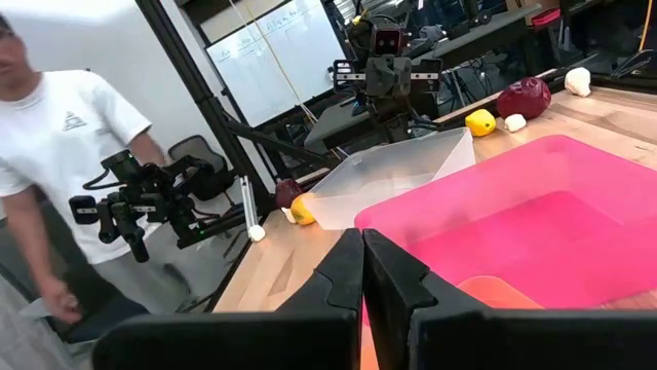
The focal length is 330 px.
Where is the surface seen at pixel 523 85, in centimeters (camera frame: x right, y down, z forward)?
(34.3, -18.3, 60.5)

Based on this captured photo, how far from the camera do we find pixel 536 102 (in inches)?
23.30

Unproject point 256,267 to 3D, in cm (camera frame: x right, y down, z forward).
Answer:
(-13.9, 14.3, 58.5)

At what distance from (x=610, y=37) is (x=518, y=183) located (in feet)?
10.613

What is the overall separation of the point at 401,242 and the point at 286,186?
0.354m

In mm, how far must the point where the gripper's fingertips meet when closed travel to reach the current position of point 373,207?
316

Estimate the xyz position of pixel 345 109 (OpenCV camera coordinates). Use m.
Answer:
(0.043, -0.317, 1.377)

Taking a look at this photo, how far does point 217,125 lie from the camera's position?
29.76 inches

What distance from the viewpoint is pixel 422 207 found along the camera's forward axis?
41.8cm

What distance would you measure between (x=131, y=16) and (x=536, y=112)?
2744mm

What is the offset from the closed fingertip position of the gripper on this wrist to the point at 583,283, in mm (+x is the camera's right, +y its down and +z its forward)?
(196, 62, 165)

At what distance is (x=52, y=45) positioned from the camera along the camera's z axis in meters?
2.106

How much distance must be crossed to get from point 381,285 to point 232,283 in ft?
1.800

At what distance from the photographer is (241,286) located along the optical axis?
0.546 metres

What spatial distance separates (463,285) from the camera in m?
0.243

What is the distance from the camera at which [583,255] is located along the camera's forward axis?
294mm

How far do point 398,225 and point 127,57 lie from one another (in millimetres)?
2638

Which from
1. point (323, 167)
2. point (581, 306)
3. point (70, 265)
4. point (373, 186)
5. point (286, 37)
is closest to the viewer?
point (581, 306)

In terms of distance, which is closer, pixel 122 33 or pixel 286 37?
pixel 122 33

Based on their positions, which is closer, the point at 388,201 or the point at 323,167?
the point at 388,201

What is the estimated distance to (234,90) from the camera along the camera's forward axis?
3.496 m

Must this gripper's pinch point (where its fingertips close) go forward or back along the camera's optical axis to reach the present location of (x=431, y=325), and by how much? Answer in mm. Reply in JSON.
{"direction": "back", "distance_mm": 58}

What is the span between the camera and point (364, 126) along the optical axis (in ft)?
3.642

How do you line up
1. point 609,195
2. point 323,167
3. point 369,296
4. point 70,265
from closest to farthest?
point 369,296 → point 609,195 → point 323,167 → point 70,265

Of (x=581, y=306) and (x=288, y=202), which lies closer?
(x=581, y=306)

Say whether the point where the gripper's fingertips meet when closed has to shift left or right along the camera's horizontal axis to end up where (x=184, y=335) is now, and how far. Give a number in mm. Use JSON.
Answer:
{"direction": "left", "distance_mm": 27}

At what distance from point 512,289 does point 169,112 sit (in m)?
2.743
